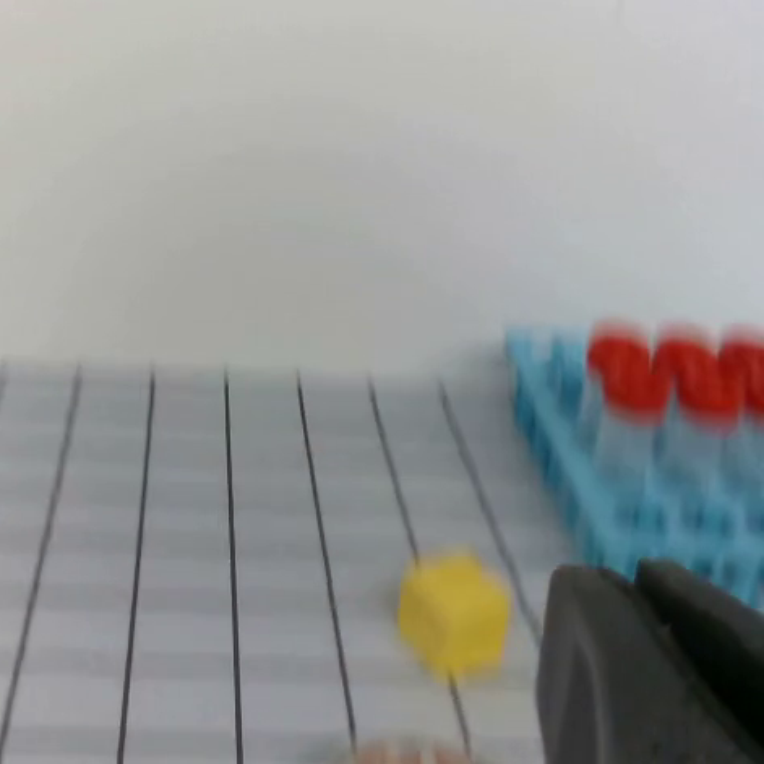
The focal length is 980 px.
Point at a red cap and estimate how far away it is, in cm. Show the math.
Position in the image: (636, 394)
Edge pixels: (636, 372), (636, 420)
Size in the image = 420 - 372 = 48 px
Actual size ≈ 2.4 cm
Distance from the camera = focal length × actual size / size in the image = 980 × 2.4 / 48 = 49.0 cm
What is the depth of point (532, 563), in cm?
54.9
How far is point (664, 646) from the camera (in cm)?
9.1
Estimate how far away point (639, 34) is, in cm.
57.8
